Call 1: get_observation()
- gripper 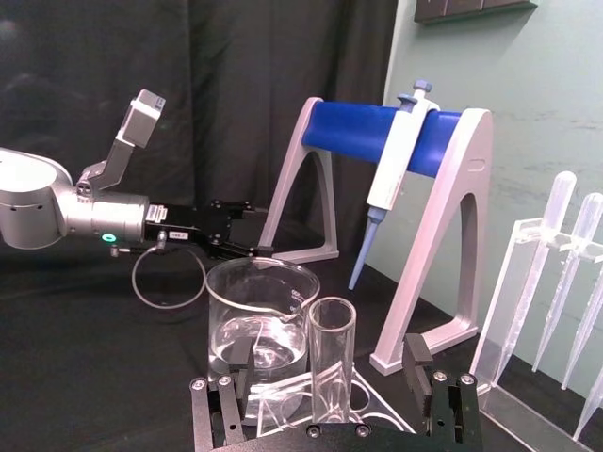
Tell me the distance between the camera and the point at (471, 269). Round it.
The point at (471, 269) appears at a camera distance of 0.43 m.
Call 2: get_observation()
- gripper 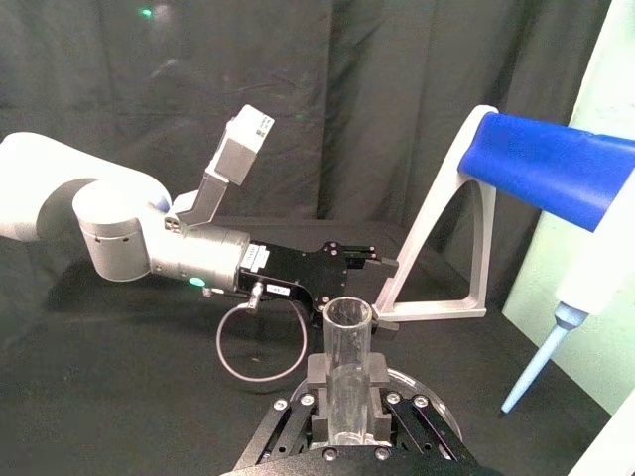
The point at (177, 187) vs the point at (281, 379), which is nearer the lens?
Comparing how far the point at (177, 187) and the point at (281, 379) are from the camera, the nearer is the point at (281, 379).
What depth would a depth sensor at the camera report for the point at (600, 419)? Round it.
In this image, the depth of the point at (600, 419) is roughly 0.40 m.
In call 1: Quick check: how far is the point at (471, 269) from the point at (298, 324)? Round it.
The distance from the point at (471, 269) to the point at (298, 324) is 0.25 m.
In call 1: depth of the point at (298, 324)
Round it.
The distance from the camera to the point at (298, 324) is 0.29 m.
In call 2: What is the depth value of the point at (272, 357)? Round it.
Judging by eye, the point at (272, 357) is 0.42 m from the camera.
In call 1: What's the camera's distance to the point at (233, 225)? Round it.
The distance from the camera to the point at (233, 225) comes out to 0.83 m.
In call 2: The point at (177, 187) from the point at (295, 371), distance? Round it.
Measured point to point, the point at (177, 187) and the point at (295, 371) are 0.52 m apart.
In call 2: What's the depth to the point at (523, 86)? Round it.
The depth of the point at (523, 86) is 0.77 m.
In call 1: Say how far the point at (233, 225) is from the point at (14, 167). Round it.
Taking depth into account, the point at (233, 225) and the point at (14, 167) are 0.48 m apart.
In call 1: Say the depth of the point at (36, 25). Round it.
The camera is separated from the point at (36, 25) by 0.67 m.
